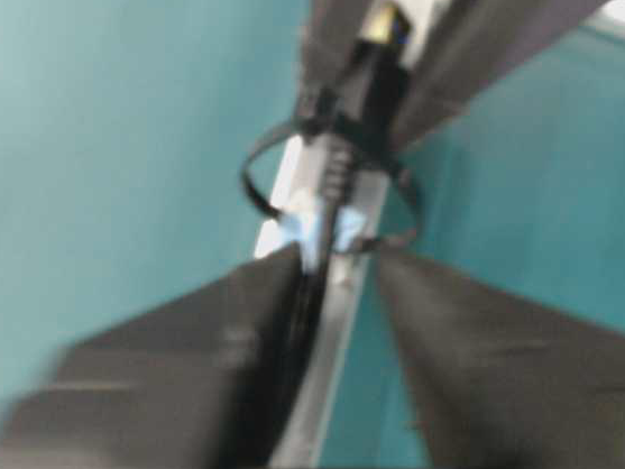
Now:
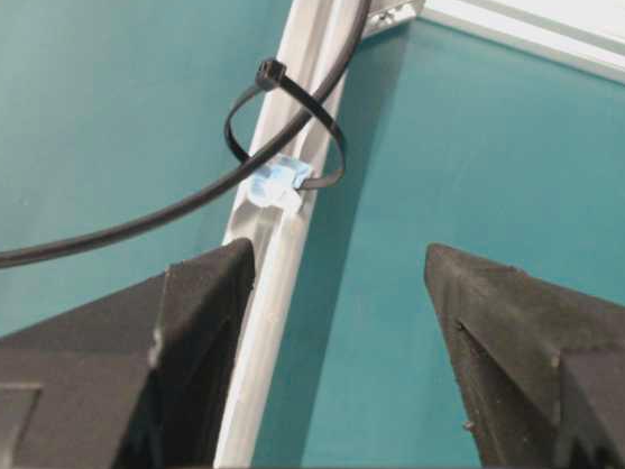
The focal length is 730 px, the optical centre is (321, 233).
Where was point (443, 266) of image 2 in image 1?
moved
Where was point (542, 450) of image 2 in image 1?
on the gripper
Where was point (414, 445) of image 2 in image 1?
out of view
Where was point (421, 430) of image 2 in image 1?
out of view
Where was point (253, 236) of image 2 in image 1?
hidden
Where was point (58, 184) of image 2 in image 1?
[11, 227]
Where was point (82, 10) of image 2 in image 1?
out of view
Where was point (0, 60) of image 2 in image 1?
out of view
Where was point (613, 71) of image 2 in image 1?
out of view
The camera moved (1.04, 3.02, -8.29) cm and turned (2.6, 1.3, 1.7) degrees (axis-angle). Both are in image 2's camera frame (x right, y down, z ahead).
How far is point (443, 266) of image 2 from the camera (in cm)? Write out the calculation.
In image 1: it moved, so can't triangulate
Depth ~ 13.8 cm
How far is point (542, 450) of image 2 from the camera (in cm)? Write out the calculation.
In image 1: it moves with the camera, so can't triangulate
Depth ~ 9.8 cm
